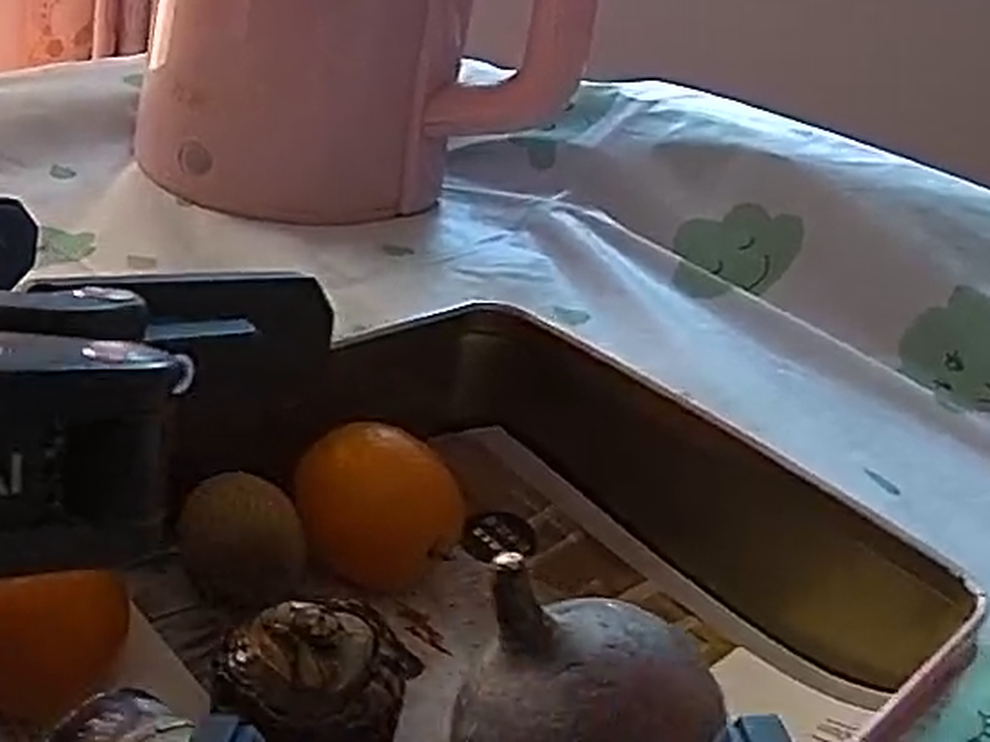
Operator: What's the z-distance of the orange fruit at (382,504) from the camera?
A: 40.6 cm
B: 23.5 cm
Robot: B
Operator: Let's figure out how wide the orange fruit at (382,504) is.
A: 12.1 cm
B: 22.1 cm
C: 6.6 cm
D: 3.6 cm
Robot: D
